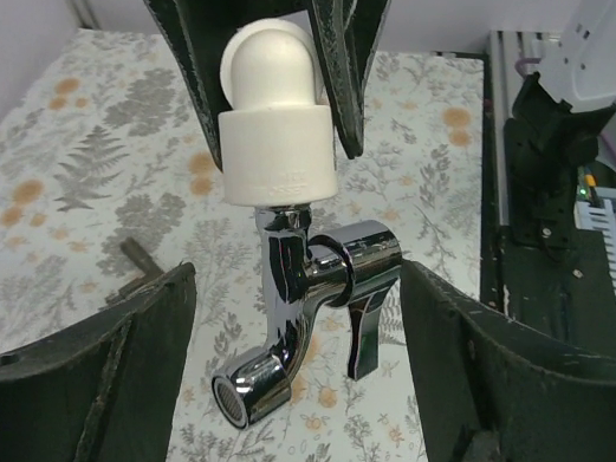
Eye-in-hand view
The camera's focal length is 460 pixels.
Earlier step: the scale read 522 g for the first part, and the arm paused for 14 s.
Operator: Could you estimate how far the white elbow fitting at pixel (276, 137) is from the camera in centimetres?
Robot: 13.5 cm
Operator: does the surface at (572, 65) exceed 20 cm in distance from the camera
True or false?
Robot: true
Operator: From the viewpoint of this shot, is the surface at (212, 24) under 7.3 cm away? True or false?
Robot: false
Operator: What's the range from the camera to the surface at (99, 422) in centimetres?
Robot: 7.9 cm
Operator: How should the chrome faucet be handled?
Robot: Gently, to avoid scratching its finish.
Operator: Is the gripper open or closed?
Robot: Partly open, around the white fitting.
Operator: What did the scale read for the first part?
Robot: 522 g
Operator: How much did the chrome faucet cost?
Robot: I can't tell its price from the photo.
